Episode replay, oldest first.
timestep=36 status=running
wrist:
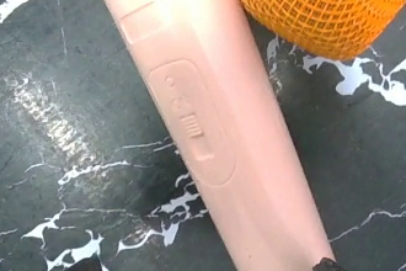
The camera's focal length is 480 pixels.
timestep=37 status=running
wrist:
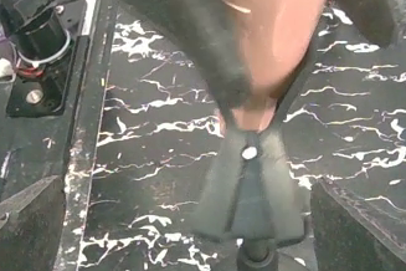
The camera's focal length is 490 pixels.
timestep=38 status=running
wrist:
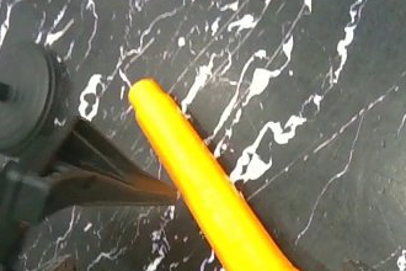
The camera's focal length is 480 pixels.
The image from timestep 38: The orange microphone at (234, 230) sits 0.29 meters from the camera.
